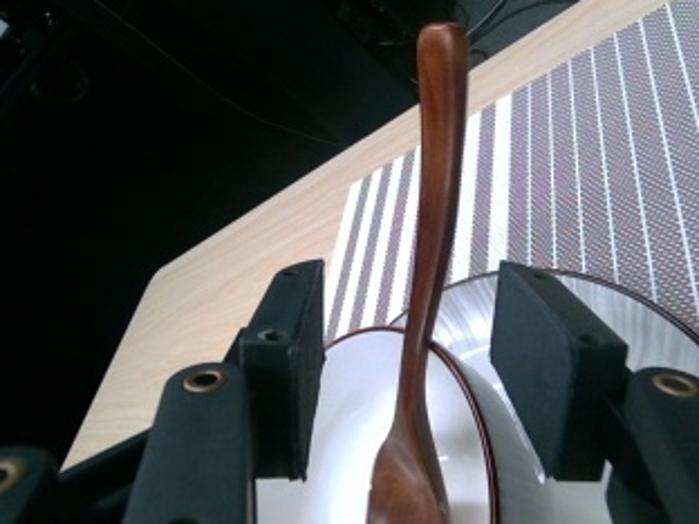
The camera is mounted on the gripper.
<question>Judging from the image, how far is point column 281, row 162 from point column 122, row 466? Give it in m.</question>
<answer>1.6 meters.</answer>
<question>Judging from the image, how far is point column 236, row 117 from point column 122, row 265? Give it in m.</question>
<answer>0.6 meters.</answer>
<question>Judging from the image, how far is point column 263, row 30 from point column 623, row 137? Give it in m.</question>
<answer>1.4 meters.</answer>
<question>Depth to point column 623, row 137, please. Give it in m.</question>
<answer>0.2 meters.</answer>
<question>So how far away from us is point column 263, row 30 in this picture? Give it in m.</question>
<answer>1.4 meters.</answer>
